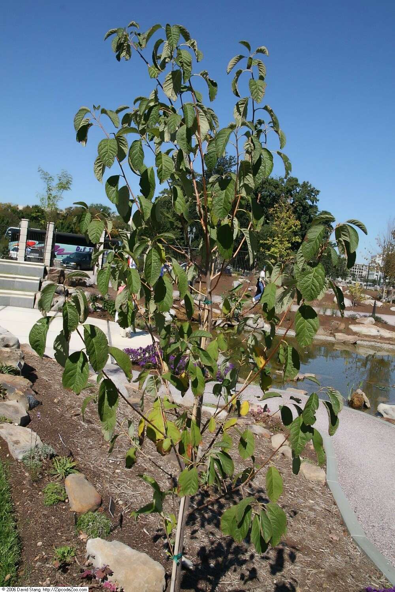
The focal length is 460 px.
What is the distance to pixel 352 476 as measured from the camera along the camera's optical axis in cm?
529

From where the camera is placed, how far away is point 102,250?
1870mm

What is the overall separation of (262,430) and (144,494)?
7.89 feet

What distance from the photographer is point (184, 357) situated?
2172 millimetres

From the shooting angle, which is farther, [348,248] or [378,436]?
[378,436]

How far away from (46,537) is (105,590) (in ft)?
1.90

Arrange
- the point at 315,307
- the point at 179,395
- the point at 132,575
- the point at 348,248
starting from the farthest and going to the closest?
the point at 315,307 → the point at 179,395 → the point at 132,575 → the point at 348,248

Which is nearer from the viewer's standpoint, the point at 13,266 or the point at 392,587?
the point at 392,587

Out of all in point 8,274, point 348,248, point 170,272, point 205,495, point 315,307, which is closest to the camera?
point 348,248

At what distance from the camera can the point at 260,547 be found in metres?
1.67

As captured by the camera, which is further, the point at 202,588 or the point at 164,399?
the point at 202,588

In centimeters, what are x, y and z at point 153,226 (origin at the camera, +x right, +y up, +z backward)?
(-19, 31, -203)

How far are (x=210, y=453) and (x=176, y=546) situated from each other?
24.8 inches

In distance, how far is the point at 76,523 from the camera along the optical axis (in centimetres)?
312

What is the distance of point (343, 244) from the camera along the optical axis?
61.6 inches

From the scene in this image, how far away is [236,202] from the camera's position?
7.26ft

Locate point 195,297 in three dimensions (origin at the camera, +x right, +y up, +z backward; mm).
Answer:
(-12, -8, -2639)

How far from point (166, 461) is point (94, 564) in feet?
5.29

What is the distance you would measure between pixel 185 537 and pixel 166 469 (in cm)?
83

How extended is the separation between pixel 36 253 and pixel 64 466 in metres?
19.4

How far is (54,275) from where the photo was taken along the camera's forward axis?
53.6 ft

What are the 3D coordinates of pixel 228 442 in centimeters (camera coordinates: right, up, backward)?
(15, -70, -221)

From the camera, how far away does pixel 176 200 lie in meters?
1.87
